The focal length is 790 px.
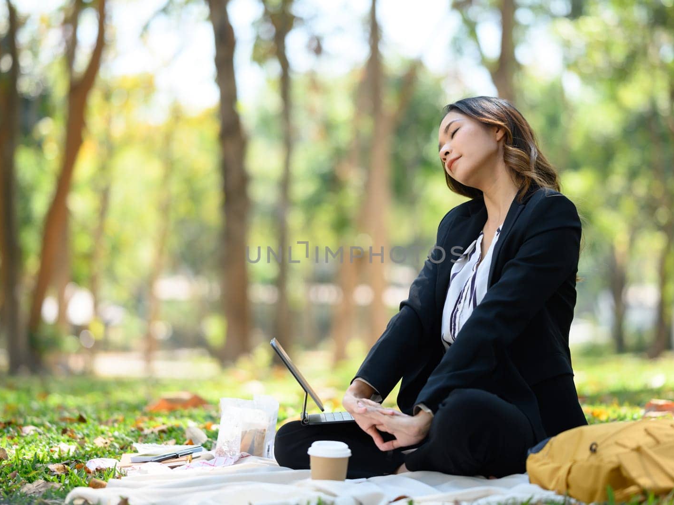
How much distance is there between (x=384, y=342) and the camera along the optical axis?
3.39 metres

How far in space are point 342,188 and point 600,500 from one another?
17243 millimetres

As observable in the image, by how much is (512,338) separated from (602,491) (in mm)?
686

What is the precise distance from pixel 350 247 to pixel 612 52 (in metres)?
7.81

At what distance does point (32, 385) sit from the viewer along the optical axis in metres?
8.86

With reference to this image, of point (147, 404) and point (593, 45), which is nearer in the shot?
point (147, 404)

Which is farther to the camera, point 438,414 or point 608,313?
point 608,313

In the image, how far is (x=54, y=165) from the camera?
21.2 meters

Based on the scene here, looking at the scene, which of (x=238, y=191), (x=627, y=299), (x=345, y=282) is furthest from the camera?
(x=627, y=299)

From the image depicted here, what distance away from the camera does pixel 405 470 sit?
127 inches

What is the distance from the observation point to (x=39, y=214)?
869 inches

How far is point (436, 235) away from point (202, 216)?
2890cm

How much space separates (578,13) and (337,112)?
35.4 feet

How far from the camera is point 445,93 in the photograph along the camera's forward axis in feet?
75.9

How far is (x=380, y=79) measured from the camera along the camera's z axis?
14768mm

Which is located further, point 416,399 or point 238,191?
point 238,191

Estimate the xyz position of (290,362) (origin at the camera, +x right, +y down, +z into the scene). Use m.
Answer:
(-0.19, 0.45, 3.22)

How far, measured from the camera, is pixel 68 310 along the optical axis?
25293mm

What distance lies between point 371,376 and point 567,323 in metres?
0.86

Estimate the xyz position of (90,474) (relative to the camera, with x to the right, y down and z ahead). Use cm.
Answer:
(-104, 94, 336)

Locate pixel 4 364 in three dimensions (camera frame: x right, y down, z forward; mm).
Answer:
(-7820, 2637, 18667)

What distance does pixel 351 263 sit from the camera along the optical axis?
1643 centimetres

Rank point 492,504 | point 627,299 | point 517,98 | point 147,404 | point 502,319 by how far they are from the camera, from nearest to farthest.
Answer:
point 492,504
point 502,319
point 147,404
point 517,98
point 627,299
